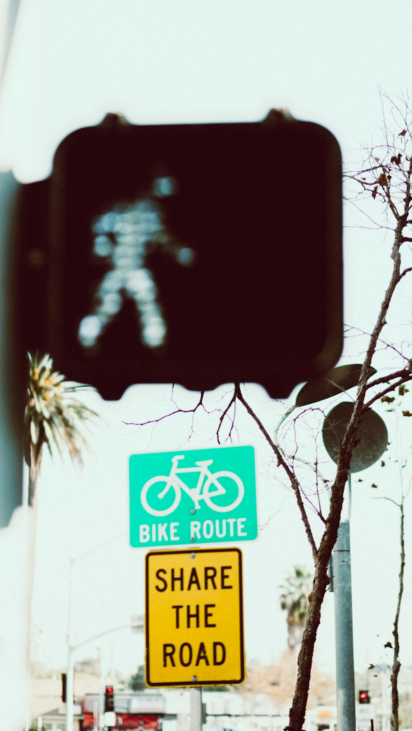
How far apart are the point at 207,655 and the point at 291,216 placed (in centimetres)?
332

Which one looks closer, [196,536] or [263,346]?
[263,346]

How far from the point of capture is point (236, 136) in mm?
1716

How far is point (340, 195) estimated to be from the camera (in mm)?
1698

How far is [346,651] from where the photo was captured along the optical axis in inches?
322

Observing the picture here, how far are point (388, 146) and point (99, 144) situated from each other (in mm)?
8642

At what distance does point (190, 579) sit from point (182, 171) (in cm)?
321

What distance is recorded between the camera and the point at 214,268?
1671 mm

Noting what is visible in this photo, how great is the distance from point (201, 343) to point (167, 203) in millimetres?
281

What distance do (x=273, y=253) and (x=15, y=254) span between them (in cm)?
49

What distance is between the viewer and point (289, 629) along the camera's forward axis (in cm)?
6312

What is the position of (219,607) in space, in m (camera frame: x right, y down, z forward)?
(0.07, 1.25, 4.52)

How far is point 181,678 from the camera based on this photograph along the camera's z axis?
14.9ft

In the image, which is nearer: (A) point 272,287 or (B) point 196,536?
(A) point 272,287

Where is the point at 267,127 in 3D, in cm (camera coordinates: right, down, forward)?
(12, -46, 171)

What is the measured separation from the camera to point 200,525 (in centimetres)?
477

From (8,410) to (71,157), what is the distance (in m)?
0.56

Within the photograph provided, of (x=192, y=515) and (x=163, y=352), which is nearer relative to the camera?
(x=163, y=352)

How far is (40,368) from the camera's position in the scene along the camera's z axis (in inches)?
61.7

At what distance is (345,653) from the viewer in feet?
26.9

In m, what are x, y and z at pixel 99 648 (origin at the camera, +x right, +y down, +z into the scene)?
(-4.74, 12.64, 39.12)
